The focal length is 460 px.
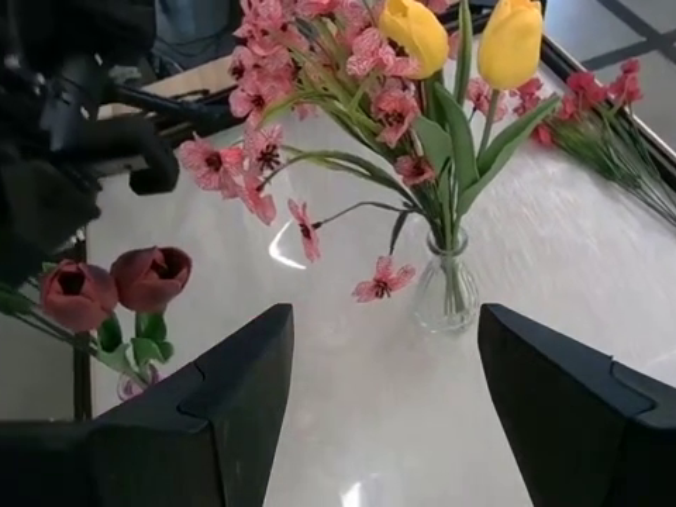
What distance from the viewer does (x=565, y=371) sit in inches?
2.82

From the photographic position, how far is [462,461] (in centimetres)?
42.9

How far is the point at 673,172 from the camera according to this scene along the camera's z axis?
53.0cm

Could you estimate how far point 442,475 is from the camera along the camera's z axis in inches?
16.78

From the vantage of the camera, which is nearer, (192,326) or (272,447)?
(272,447)

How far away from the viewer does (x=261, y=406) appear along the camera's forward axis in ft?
0.26

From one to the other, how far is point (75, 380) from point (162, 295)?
0.41m

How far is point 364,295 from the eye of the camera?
25.7 centimetres

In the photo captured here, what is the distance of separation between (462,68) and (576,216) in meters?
0.35

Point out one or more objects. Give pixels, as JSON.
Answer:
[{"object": "clear vase", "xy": [448, 289]}]

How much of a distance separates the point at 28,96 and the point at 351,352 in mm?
365

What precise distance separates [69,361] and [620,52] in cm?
221.8

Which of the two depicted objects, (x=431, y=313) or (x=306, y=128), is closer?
(x=431, y=313)

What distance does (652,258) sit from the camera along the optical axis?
19.46 inches

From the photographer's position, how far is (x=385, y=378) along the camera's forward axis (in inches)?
19.07

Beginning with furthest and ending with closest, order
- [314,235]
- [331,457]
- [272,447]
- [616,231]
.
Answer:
[616,231], [331,457], [314,235], [272,447]

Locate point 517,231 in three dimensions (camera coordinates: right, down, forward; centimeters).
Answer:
(21.7, -2.6, 54.6)

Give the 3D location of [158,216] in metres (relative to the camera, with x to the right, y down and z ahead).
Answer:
(-0.259, -0.054, 0.673)
